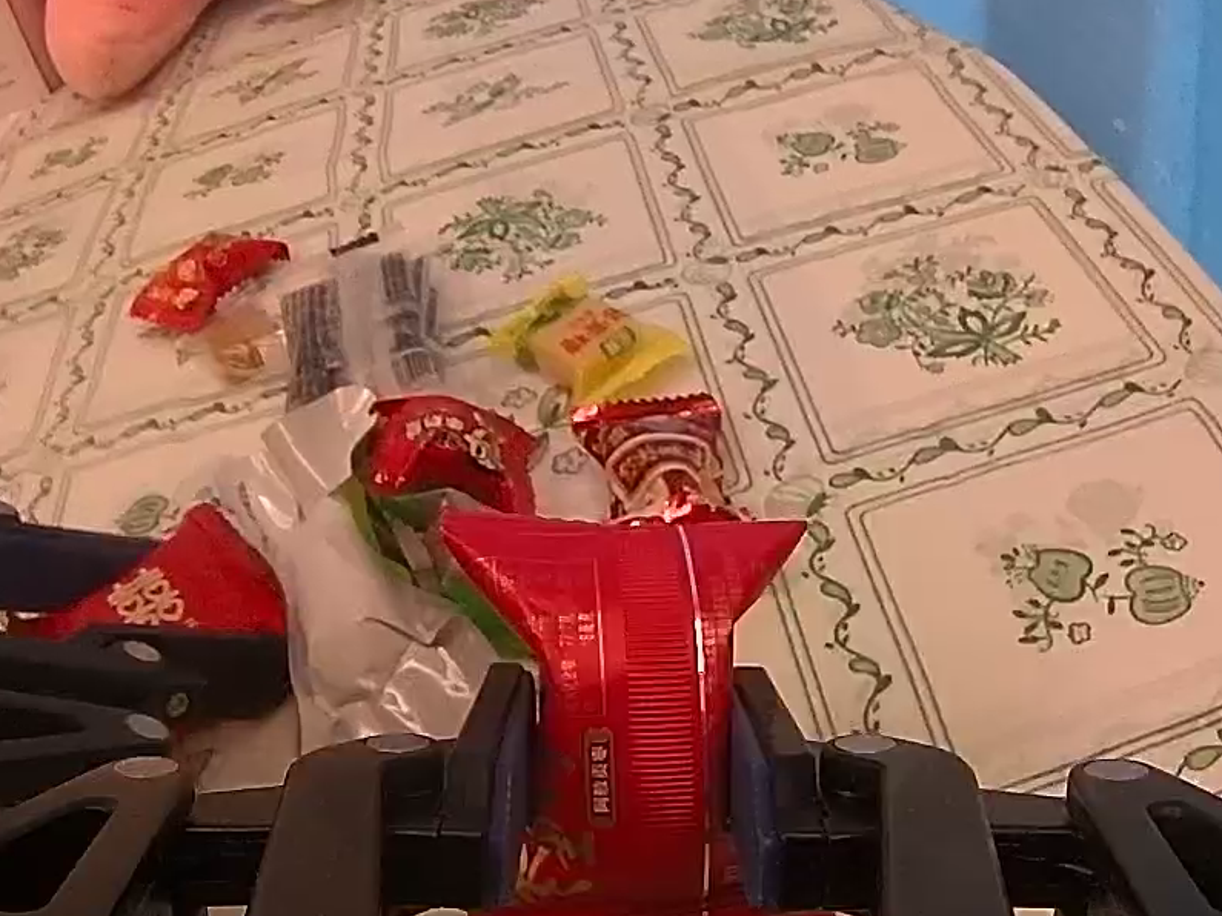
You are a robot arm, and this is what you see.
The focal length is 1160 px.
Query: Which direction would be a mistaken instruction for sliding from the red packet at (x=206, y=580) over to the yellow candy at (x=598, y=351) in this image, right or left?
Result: left
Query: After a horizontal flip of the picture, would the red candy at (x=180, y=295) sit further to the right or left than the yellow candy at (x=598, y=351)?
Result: right
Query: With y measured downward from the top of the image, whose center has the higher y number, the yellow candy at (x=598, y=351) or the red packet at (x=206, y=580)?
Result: the red packet
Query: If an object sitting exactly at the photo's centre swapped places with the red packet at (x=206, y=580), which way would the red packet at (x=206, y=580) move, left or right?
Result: right
